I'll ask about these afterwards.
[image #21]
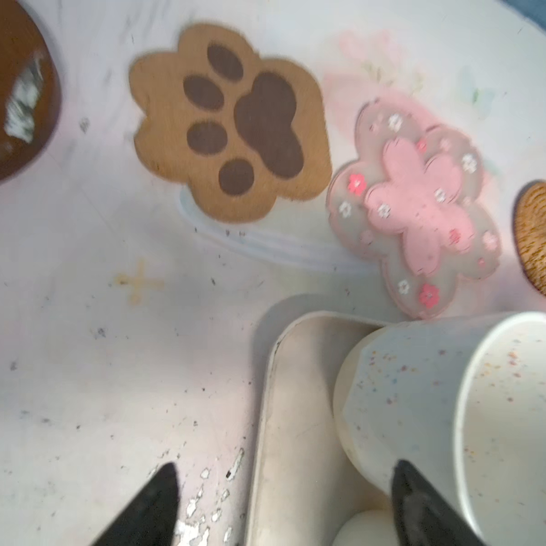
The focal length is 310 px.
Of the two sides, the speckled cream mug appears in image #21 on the right.
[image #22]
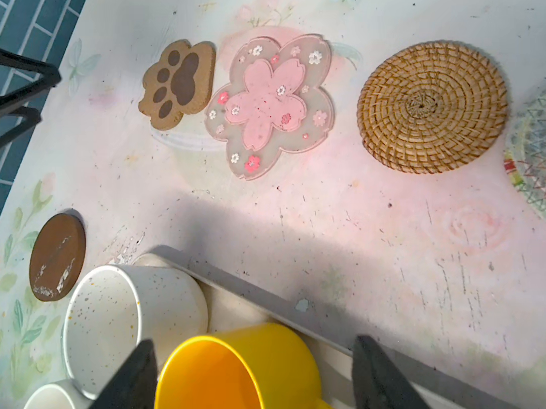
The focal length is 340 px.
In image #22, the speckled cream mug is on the left.
